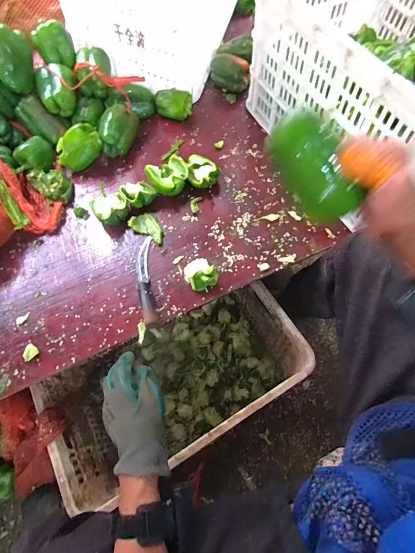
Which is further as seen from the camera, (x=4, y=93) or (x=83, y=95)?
(x=83, y=95)

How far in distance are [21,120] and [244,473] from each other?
97.8cm

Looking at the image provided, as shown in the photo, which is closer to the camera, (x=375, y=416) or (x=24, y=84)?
(x=375, y=416)

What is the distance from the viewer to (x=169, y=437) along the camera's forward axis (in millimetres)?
760

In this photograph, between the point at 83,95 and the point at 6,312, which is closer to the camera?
the point at 6,312

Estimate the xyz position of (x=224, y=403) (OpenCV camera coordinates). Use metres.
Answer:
(0.043, 0.311, 0.757)

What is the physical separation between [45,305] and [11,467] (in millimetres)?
416

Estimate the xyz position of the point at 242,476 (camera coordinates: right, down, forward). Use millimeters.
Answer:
(83, 474, 734)

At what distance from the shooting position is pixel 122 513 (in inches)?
13.96

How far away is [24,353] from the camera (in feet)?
1.820

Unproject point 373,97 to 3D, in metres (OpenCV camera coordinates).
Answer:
(0.250, -0.270, 0.466)

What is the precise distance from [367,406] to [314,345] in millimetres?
420

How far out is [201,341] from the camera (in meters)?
0.830

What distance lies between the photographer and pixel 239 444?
772 millimetres

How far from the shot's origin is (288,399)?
816 mm

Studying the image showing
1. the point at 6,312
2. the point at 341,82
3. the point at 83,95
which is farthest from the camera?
the point at 83,95

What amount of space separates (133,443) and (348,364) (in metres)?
0.339

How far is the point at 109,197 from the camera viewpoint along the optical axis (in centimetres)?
65.5

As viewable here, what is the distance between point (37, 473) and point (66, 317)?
0.410 m

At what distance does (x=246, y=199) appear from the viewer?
685 mm

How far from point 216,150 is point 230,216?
195mm

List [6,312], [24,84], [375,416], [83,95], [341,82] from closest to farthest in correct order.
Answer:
[375,416] < [341,82] < [6,312] < [24,84] < [83,95]

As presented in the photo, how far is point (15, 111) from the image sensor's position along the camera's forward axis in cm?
70.7
